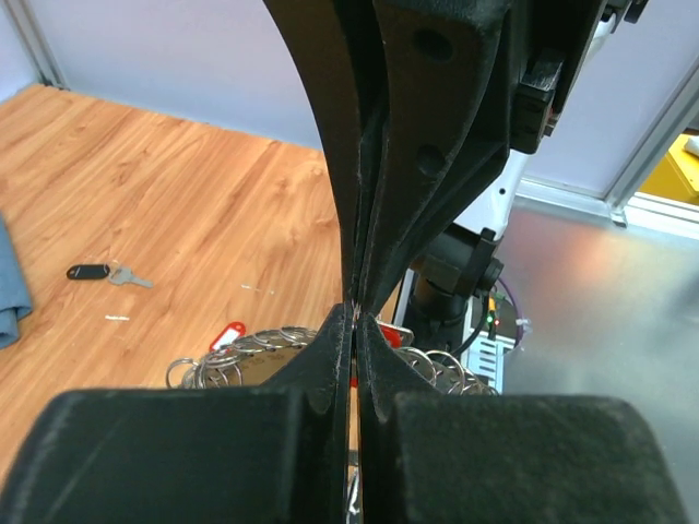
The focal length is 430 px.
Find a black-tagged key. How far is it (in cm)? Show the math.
Pixel: (83, 272)
Endpoints: (67, 272), (109, 272)
Apparent span = 109 - 67 = 42 px
Real span ≈ 4.9 cm
Depth = focal length × real span / apparent span = 430 × 4.9 / 42 = 50.2 cm
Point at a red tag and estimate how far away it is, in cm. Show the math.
Pixel: (234, 330)
Endpoints: (210, 347), (243, 324)
Apparent span = √((243 - 210)² + (347 - 324)²) = 40 px
Real span ≈ 4.2 cm
Depth = focal length × real span / apparent span = 430 × 4.2 / 40 = 45.1 cm
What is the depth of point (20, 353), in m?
0.43
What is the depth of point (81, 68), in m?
0.76
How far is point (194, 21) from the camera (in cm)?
64.7
